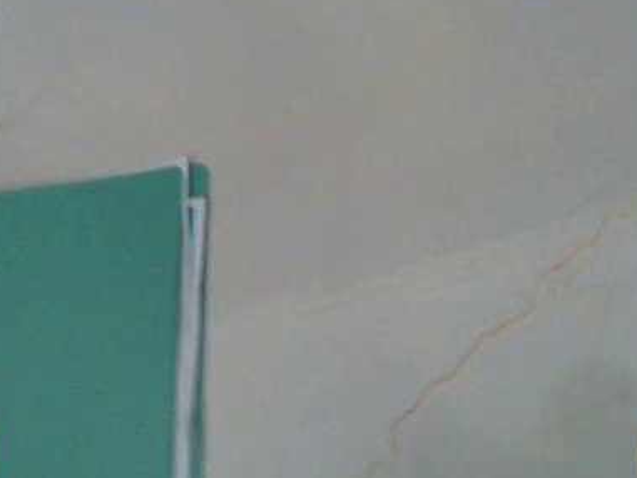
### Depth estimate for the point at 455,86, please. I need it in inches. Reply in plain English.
Looks like 9.9 in.

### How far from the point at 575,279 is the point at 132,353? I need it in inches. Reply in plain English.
They're about 6.9 in apart.

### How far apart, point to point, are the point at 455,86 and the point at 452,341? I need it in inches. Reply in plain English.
roughly 3.8 in

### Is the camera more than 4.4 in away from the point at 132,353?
Yep

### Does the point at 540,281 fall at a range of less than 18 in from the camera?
Yep

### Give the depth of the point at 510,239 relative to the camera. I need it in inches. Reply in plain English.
Around 9.1 in.

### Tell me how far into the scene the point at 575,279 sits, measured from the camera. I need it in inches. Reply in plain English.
8.7 in, roughly.

